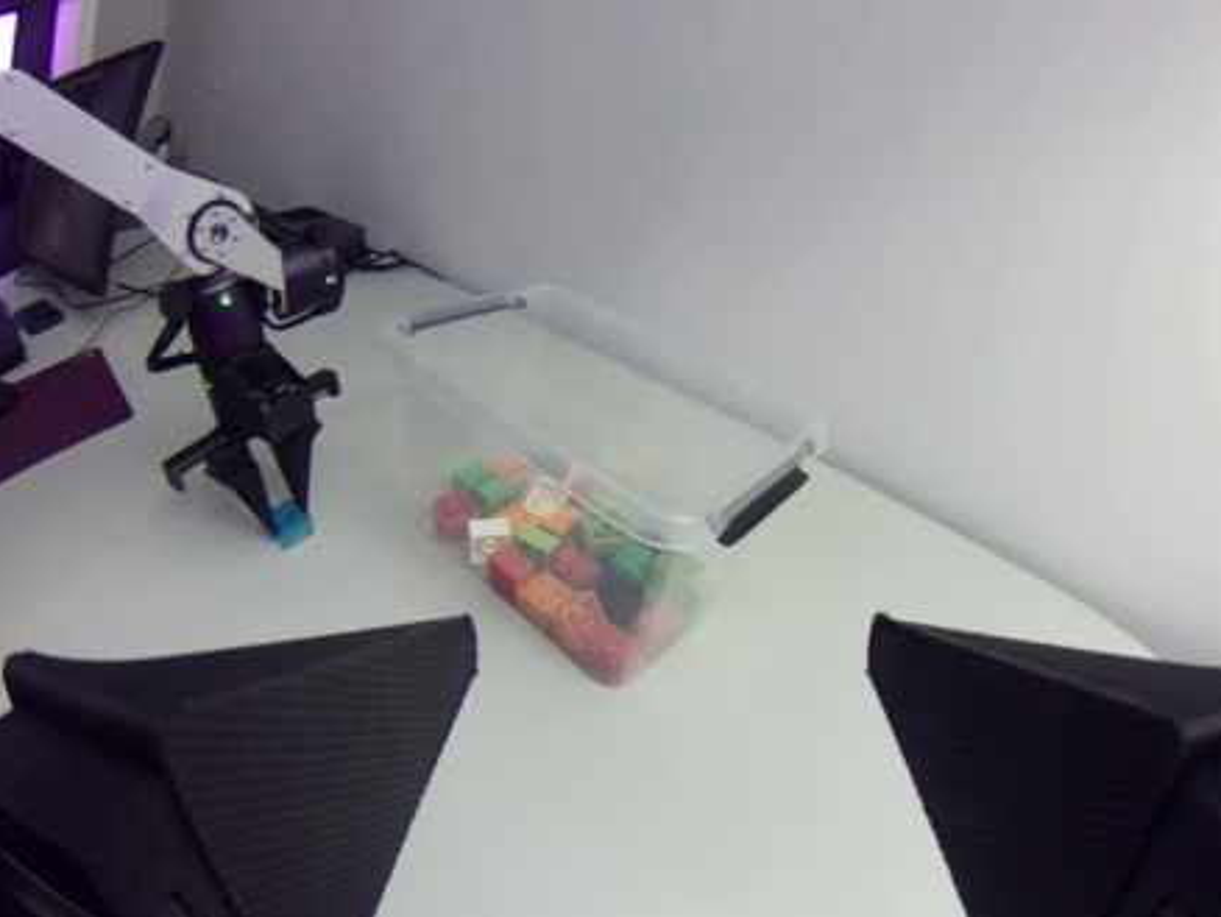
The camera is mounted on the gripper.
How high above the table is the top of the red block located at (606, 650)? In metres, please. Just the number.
0.052
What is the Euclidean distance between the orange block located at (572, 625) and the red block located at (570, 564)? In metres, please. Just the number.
0.055
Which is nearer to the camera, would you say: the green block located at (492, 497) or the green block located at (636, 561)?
green block located at (636, 561)
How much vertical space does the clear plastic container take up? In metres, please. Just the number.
0.178
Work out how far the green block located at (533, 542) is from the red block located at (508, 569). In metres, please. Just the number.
0.054
